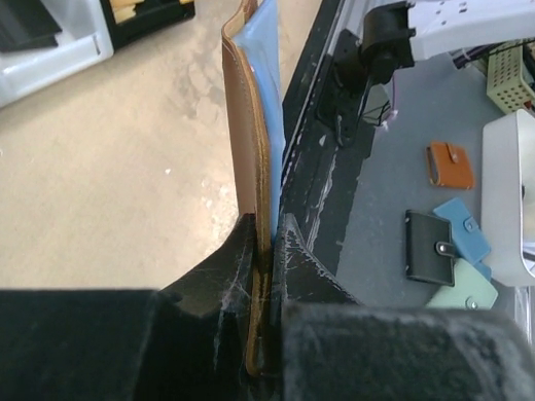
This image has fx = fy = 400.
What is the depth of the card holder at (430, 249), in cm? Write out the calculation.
Actual span ≈ 10.2 cm
Edge pixels: (430, 215), (430, 282)
Span in the image = 282 − 215 = 67 px
Distance from the camera = focal length × actual span / span in the image = 400 × 10.2 / 67 = 60.9 cm
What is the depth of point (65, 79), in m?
0.414
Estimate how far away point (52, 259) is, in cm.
35.9
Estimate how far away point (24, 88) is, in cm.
35.8
